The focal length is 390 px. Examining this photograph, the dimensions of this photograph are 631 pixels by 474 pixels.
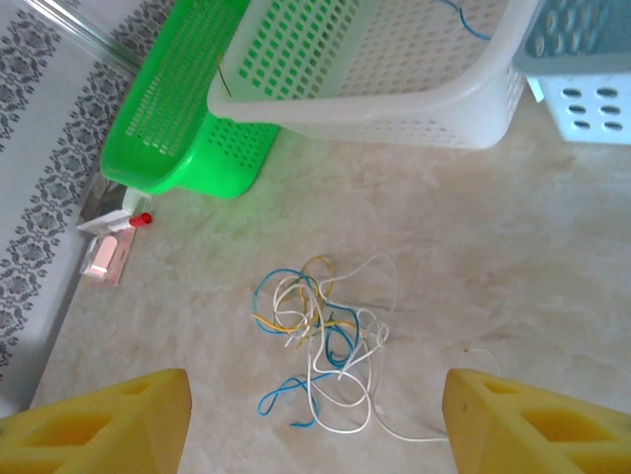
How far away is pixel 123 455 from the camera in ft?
0.20

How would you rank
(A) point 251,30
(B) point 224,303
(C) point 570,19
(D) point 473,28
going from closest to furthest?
1. (C) point 570,19
2. (D) point 473,28
3. (A) point 251,30
4. (B) point 224,303

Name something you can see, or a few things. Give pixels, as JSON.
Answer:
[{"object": "cables", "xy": [315, 336]}]

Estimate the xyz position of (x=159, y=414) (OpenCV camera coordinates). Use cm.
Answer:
(-3.1, 3.5, 7.7)

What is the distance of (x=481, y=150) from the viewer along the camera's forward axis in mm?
275

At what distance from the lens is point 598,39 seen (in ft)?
0.80

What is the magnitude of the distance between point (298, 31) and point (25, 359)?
0.69 meters

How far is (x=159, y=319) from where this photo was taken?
1.507ft

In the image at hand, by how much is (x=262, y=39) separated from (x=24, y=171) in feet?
1.84

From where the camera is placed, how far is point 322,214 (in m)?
0.35

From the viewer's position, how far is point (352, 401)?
10.44 inches

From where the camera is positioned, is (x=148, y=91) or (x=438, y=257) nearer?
(x=438, y=257)

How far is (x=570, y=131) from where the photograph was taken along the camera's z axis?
0.739 ft

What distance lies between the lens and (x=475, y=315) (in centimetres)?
23.5

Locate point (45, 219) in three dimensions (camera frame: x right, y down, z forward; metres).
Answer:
(-0.486, -0.031, 0.694)

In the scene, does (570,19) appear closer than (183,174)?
Yes

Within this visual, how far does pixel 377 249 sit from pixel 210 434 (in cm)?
21.9
